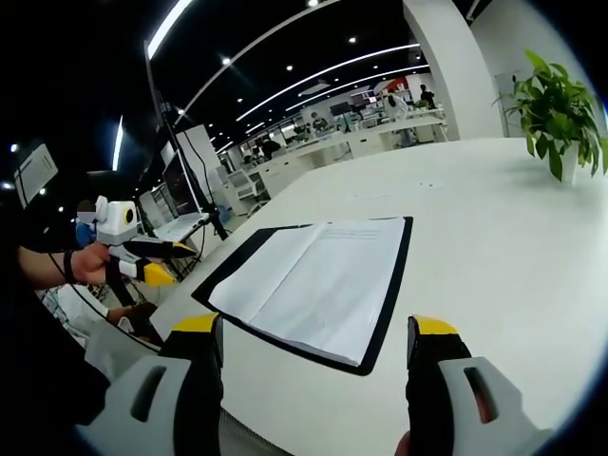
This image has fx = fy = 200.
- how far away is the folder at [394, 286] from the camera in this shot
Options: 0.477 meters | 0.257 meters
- 0.257 meters
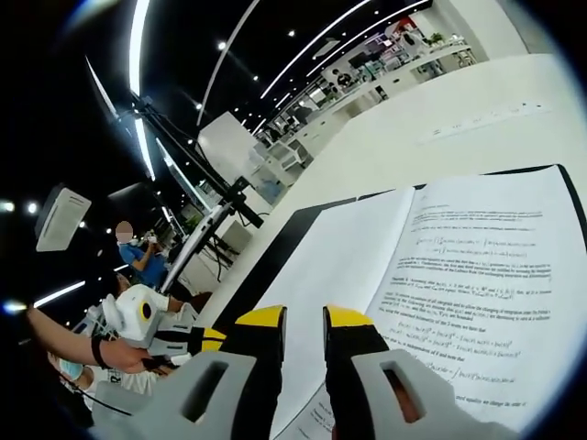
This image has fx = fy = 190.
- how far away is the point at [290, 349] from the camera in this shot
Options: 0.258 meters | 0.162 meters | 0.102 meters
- 0.162 meters
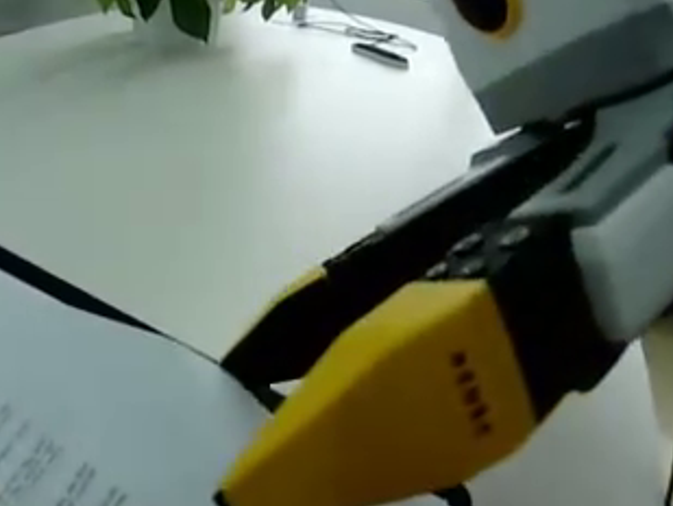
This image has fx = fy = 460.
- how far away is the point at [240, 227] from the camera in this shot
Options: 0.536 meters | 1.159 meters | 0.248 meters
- 0.248 meters
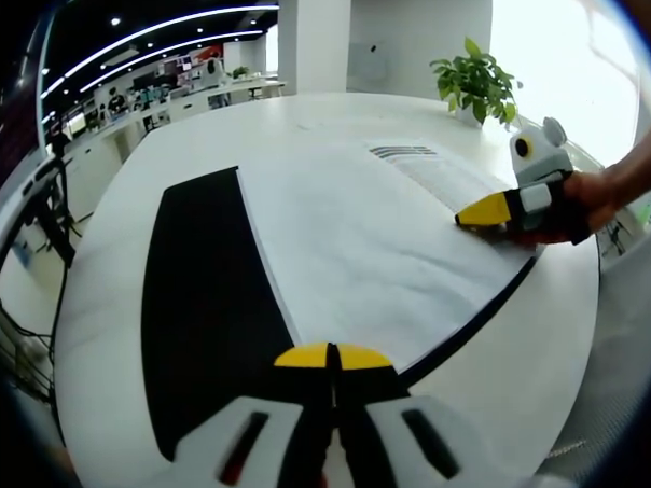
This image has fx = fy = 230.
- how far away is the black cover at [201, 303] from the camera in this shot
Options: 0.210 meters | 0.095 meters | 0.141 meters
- 0.141 meters
